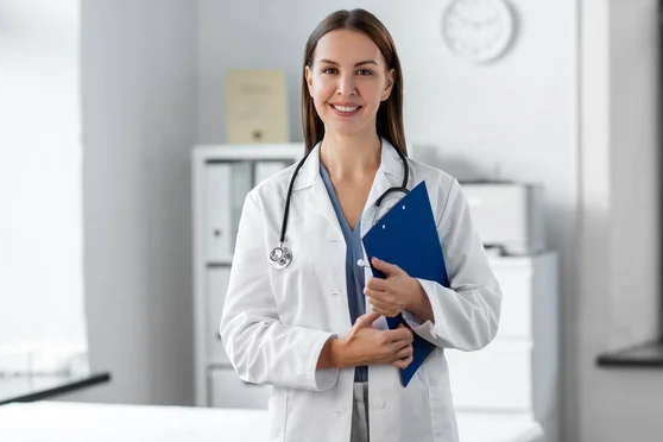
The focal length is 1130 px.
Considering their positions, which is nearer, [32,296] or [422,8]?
[32,296]

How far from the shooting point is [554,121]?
4.78 meters

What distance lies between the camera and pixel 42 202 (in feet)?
13.5

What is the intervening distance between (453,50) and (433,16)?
7.2 inches

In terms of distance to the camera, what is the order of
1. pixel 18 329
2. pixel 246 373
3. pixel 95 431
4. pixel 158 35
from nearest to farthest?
pixel 246 373 < pixel 95 431 < pixel 18 329 < pixel 158 35

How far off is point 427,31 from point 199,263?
1.41 m

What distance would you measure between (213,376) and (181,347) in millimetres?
421

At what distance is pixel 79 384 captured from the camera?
391 centimetres

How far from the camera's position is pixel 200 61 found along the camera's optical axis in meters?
5.23

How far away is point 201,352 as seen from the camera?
467 centimetres

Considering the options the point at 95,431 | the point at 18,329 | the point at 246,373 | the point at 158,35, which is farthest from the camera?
the point at 158,35

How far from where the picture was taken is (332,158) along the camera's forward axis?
1.59 m

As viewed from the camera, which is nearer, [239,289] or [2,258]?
[239,289]

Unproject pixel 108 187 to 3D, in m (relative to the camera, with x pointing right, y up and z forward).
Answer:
(-0.86, 0.13, 4.37)

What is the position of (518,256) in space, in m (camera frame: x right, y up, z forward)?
(0.70, -0.13, 4.25)

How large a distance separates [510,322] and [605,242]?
2.40 ft

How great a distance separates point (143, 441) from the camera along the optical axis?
2.35 metres

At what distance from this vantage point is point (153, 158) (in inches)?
188

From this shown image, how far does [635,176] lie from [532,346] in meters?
1.03

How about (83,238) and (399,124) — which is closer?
(399,124)

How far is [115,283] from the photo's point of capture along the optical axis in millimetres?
4437

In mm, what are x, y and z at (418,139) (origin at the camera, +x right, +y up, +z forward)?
(378, 353, 4903)

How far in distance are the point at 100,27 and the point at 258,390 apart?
1569 millimetres
